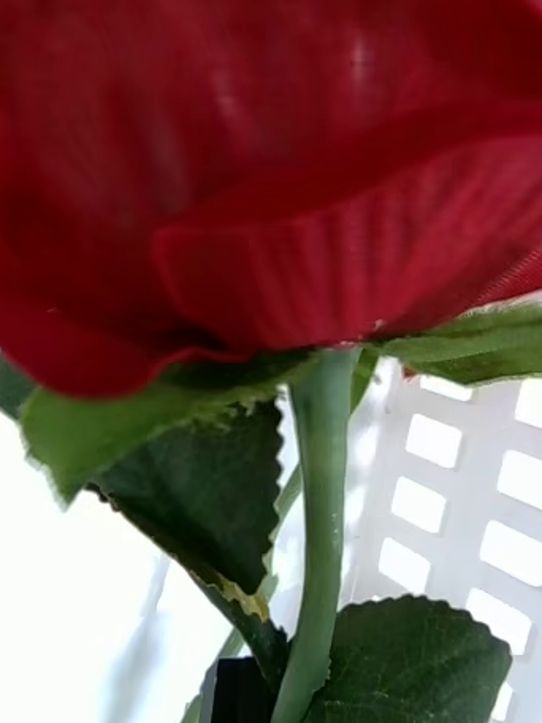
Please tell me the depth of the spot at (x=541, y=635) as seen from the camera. 20.3 centimetres
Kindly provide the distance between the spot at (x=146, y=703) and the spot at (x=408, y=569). 10.5 centimetres
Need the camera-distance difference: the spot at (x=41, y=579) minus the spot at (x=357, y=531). -7.4 centimetres
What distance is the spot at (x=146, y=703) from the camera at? 20.9 centimetres
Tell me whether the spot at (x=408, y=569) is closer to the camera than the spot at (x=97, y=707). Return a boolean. false
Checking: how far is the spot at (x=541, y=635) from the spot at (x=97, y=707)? 14.6 centimetres
